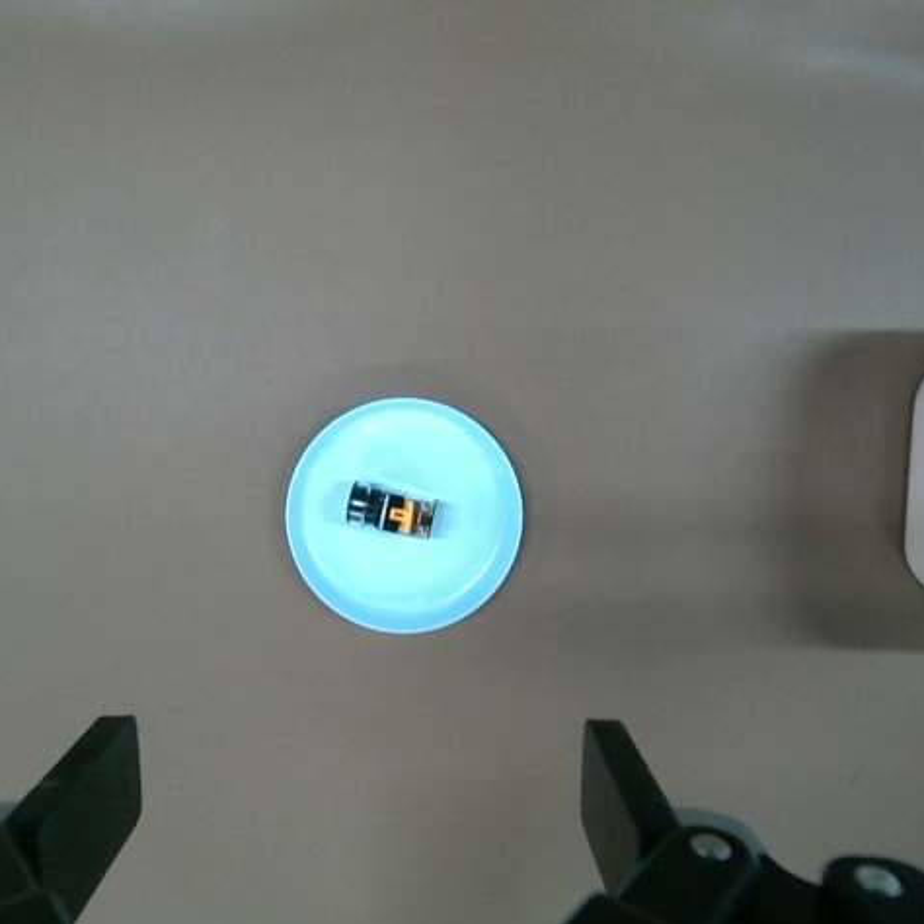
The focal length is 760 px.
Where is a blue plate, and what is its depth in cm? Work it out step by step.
Pixel: (390, 583)
Edges: (287, 515), (521, 515)
Size in the image = 521 - 287 = 234 px
True size: about 18.5 cm
Distance from the camera = focal length * true size / size in the image = 760 * 18.5 / 234 = 60.1 cm
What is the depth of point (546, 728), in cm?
62.4
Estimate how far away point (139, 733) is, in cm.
63.1
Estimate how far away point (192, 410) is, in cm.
60.9
